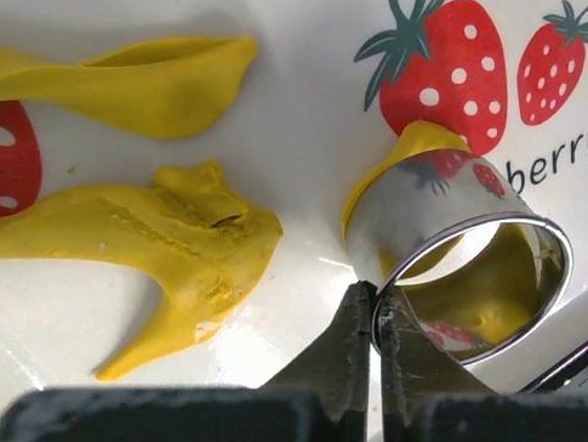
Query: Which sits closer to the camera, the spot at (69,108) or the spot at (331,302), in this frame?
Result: The spot at (69,108)
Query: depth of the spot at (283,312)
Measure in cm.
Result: 17.0 cm
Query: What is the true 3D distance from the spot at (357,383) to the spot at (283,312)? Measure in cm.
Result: 9.0 cm
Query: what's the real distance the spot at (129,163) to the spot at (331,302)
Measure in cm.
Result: 7.9 cm
